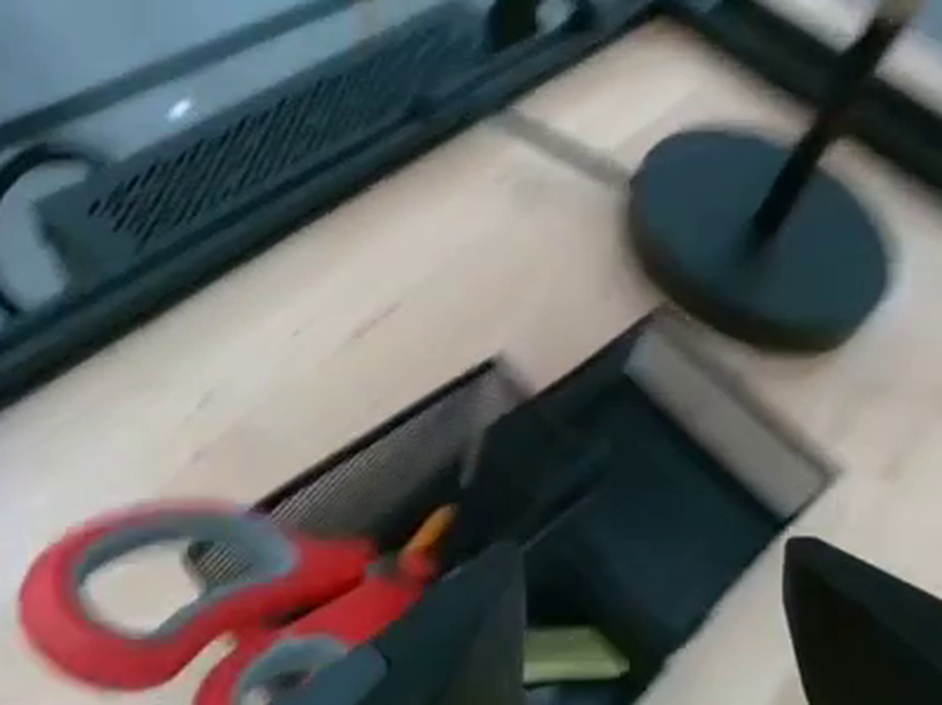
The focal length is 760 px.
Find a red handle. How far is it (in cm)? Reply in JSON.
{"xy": [315, 567], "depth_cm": 19.8}
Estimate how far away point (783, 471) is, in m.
0.318
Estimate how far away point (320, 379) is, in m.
0.330
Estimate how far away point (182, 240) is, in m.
0.326
